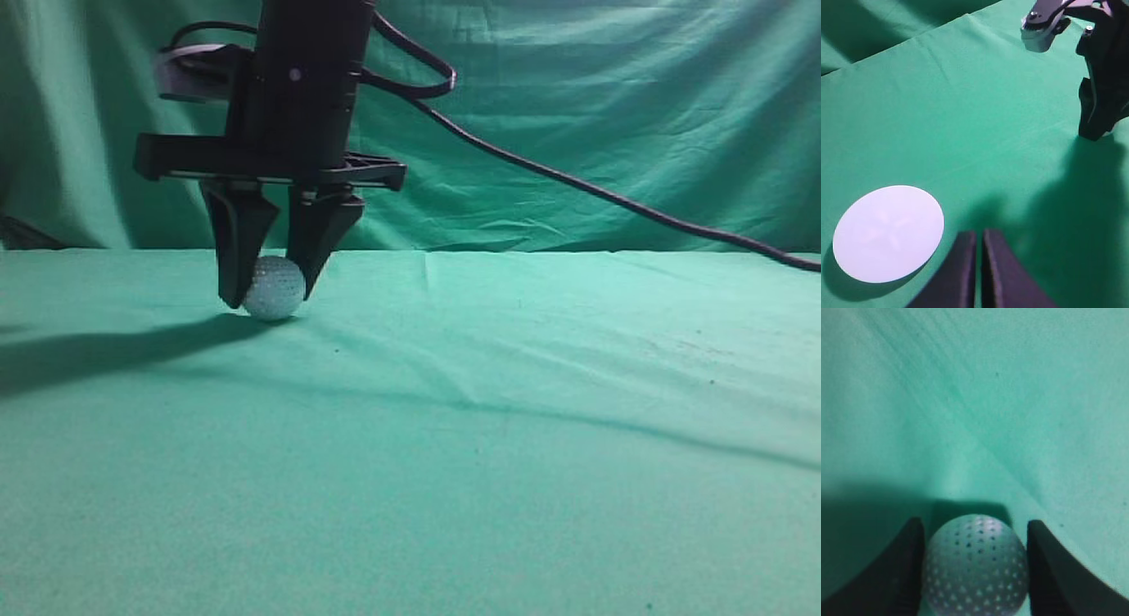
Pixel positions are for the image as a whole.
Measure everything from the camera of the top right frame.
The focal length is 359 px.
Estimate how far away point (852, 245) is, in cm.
37.8
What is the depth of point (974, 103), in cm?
50.5
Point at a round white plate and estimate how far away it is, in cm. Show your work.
Location: (887, 233)
Edge pixels: (835, 260), (940, 208)
Size in pixels = √((940 - 835)² + (260 - 208)²) = 117 px
Real size ≈ 11.8 cm
Depth = focal length × real size / size in pixels = 359 × 11.8 / 117 = 36.2 cm
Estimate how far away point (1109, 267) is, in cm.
31.0
